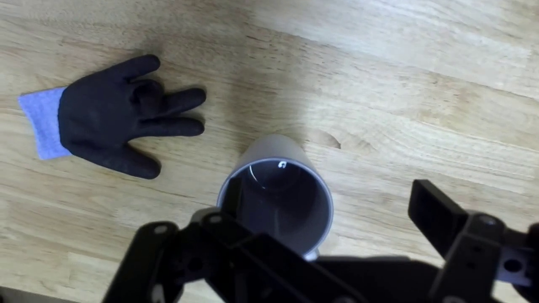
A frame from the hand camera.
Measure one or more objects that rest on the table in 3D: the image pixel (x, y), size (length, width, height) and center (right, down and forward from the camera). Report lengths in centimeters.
1. black glove: [99, 113], [13.7, 12.5, 2.4], [-14.5, -3.6, 32.3] cm

